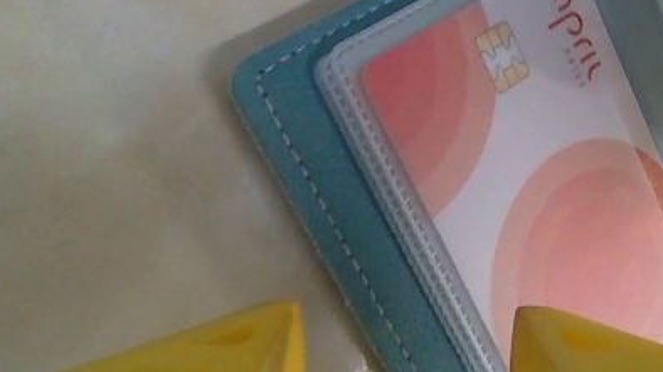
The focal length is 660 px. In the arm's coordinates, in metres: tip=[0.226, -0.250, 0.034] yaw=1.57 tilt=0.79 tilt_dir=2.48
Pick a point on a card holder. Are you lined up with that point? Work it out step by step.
Card holder: pixel (364, 275)
Spot straight below the gripper: (359, 320)
Offset right in the picture ≈ 0.000 m
Offset up in the picture ≈ 0.007 m
Picture right, in the arm's axes = (cos(yaw), sin(yaw)) = (cos(1.57), sin(1.57)) = (0.001, 1.000)
Picture up, in the arm's axes = (-sin(yaw), cos(yaw)) = (-1.000, 0.001)
Move = offset right × picture right + offset up × picture up = 0.000 × (0.001, 1.000) + 0.007 × (-1.000, 0.001) = (-0.007, 0.000) m
Goal = tip + move = (0.226, -0.250) + (-0.007, 0.000) = (0.219, -0.250) m
Length of the move = √((-0.007)² + 0.000²) = 0.007 m
Lined up (within 0.02 m)? 0.007 < 0.02, so yes
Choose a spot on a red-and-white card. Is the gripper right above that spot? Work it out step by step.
Red-and-white card: pixel (549, 192)
Spot straight below the gripper: (359, 320)
Offset right in the picture ≈ 0.037 m
Offset up in the picture ≈ 0.021 m
Picture right, in the arm's axes = (cos(yaw), sin(yaw)) = (cos(1.57), sin(1.57)) = (0.001, 1.000)
Picture up, in the arm's axes = (-sin(yaw), cos(yaw)) = (-1.000, 0.001)
Move = offset right × picture right + offset up × picture up = 0.037 × (0.001, 1.000) + 0.021 × (-1.000, 0.001) = (-0.021, 0.037) m
Goal = tip + move = (0.226, -0.250) + (-0.021, 0.037) = (0.205, -0.213) m
Length of the move = √((-0.021)² + 0.037²) = 0.043 m
Lined up (within 0.02 m)? 0.043 ≥ 0.02, so no
